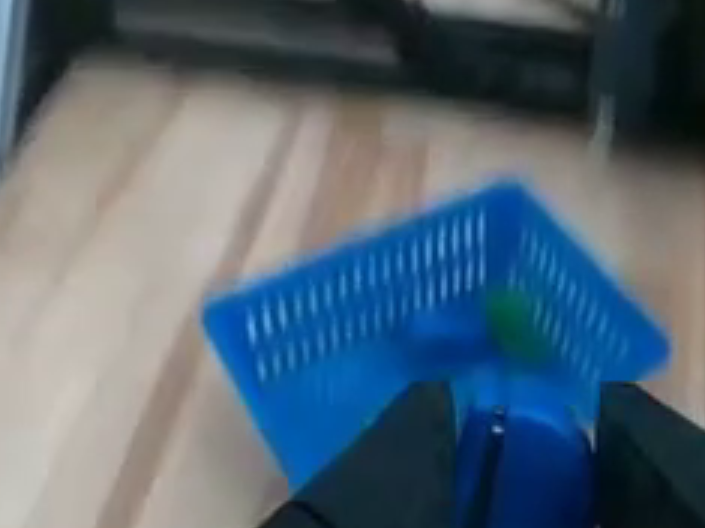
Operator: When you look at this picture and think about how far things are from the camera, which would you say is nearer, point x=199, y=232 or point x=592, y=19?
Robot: point x=199, y=232
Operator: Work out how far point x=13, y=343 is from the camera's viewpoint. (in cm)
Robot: 45.0 cm
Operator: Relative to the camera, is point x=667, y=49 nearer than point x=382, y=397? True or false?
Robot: false
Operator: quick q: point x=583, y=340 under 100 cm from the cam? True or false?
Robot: true
